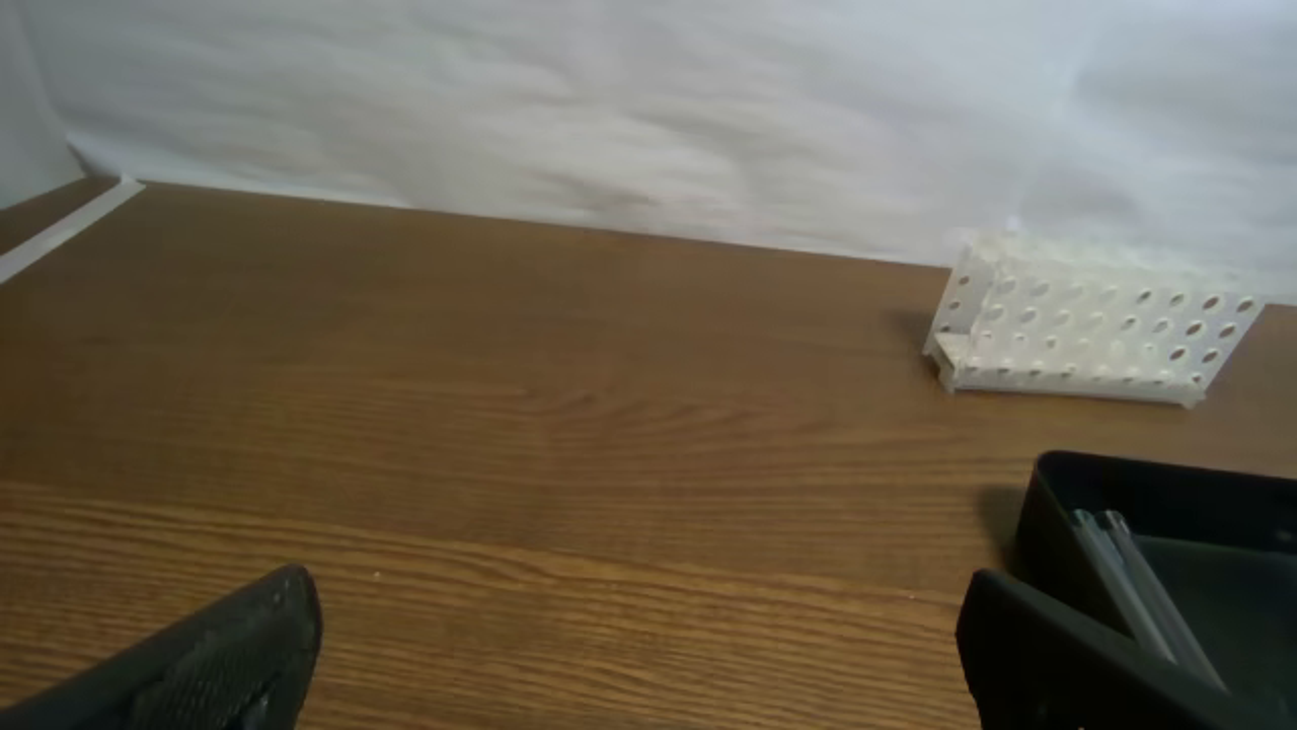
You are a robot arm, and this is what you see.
Q: Tell me whether the white rack at <1075, 321> needs to go down or up in the image to reach the white strip.
A: up
Q: To reach the white rack at <1075, 321>, which way would the white strip need to slide across the image, right or left?
A: right
Q: Is the white rack at <1075, 321> under 200 mm wide? True or false?
A: true
